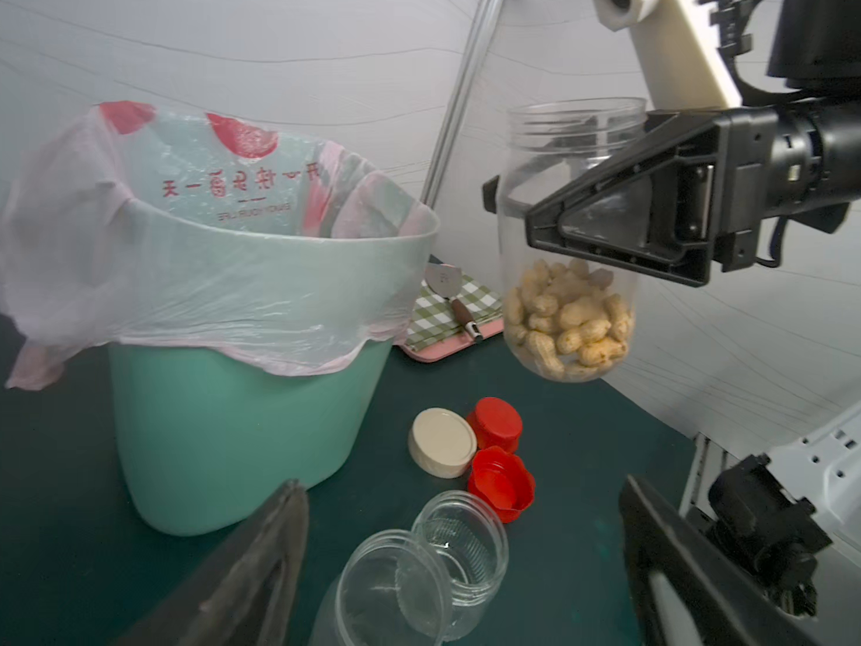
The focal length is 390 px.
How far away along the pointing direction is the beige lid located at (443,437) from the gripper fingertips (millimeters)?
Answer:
Looks like 267 millimeters.
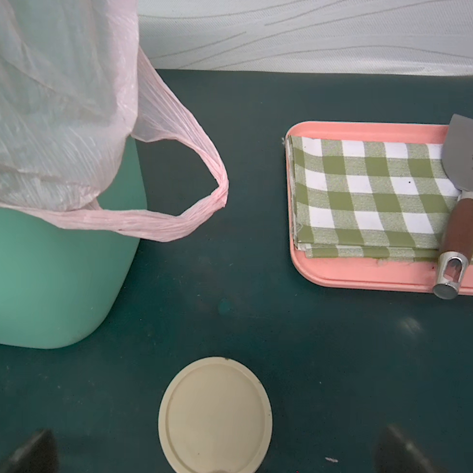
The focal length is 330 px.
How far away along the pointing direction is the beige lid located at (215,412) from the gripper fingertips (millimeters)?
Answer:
Looks like 100 millimeters.
